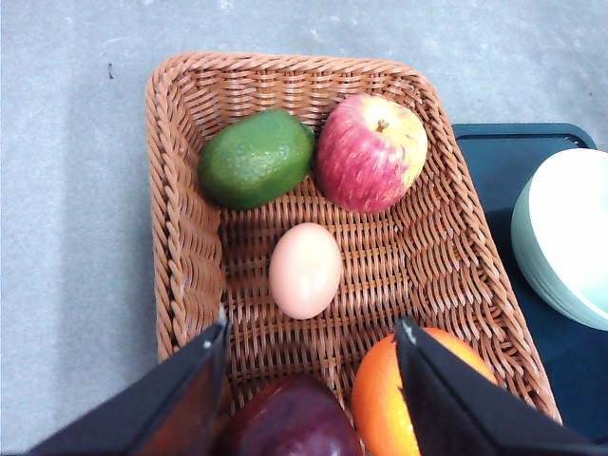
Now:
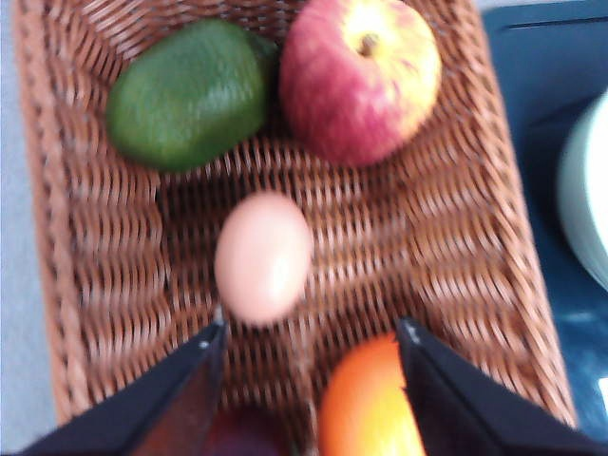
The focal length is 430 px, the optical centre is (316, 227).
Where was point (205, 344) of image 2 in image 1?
on the gripper
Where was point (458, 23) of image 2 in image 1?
[435, 121]
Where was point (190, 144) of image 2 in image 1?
[260, 183]
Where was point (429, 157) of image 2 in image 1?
[419, 209]
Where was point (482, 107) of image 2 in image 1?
[455, 170]
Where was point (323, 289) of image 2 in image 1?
[345, 306]
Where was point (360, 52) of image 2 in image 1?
[377, 128]
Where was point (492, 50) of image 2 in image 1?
hidden
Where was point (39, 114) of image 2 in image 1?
[162, 153]
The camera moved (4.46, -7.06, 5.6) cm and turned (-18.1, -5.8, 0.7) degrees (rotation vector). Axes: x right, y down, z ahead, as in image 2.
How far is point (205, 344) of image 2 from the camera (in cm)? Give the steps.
Same point in image 1: it moves with the camera, so can't triangulate
Depth by eye ≈ 10.8 cm
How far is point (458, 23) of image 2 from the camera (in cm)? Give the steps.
Same point in image 1: (435, 121)
Lens distortion: small
Corrected for the turn = (435, 121) rotated by (18.1, 5.8, -0.7) degrees = (503, -51)
Disparity in y = -51 - 23 = -74 px
Pixels from centre = -51 - 227 = -278 px
Depth = (focal length * move down - pixels from centre * move ahead) / disparity = (430 * (-7.06) - (-278) * 5.6) / (-74) = (-3035.8 - (-1556.8)) / (-74) = -1479 / (-74) = 20.0 cm
